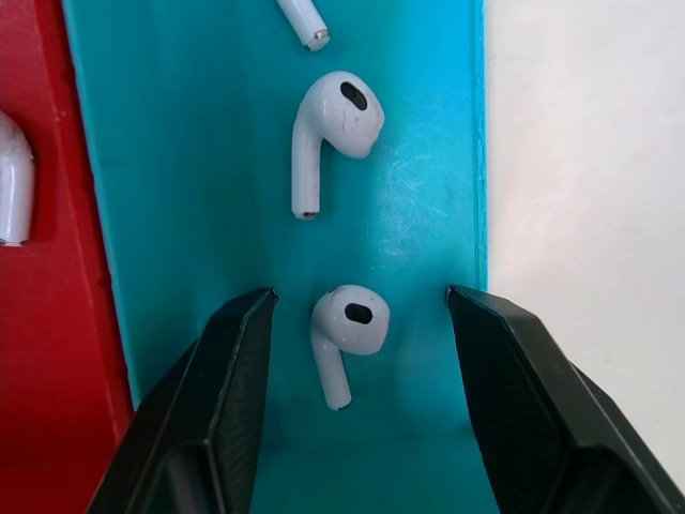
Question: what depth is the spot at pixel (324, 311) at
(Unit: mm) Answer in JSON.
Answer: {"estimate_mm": 98}

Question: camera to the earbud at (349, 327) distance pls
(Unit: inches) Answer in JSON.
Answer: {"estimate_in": 3.8}

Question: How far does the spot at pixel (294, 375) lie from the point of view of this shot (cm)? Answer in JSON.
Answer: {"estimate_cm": 10.7}

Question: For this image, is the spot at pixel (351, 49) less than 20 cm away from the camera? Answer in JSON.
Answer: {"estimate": true}

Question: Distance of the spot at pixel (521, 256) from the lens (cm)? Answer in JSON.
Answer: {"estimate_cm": 11.4}

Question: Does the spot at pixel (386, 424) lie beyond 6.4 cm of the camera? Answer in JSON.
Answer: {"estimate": true}

